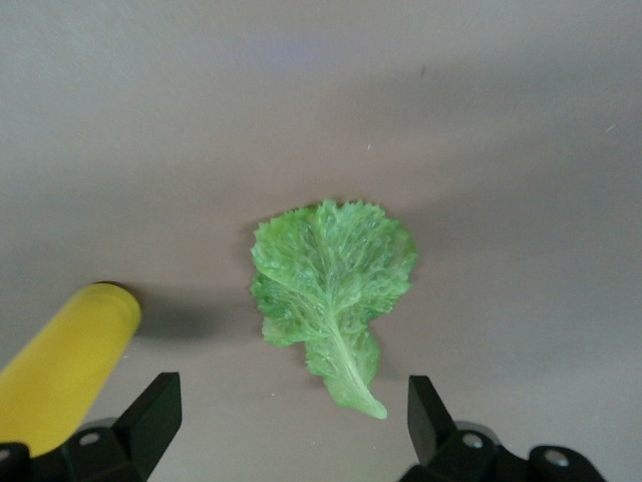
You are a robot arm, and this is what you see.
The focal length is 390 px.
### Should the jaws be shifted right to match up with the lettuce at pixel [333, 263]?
yes

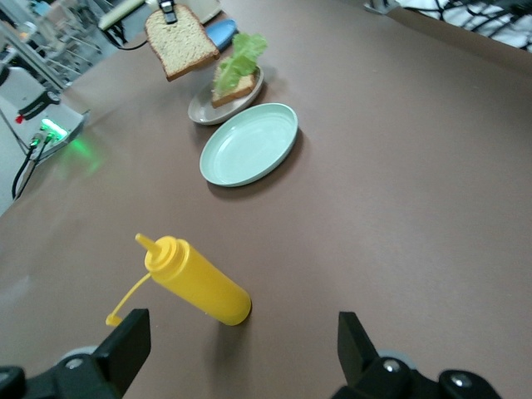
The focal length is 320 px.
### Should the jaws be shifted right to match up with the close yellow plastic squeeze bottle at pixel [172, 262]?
no

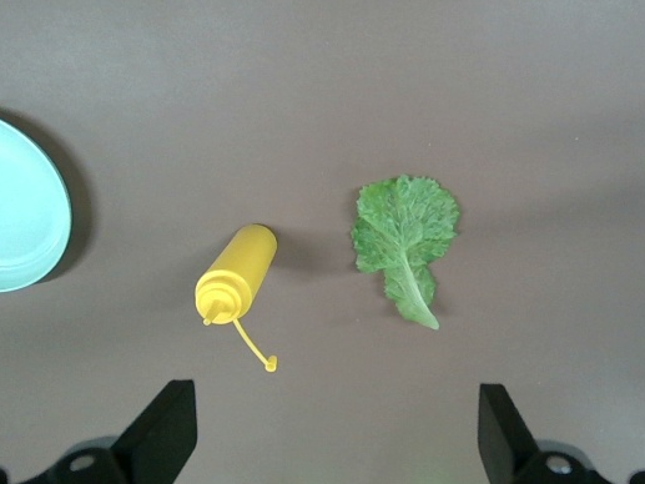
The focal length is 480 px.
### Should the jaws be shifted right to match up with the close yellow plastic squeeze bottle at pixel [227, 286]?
no

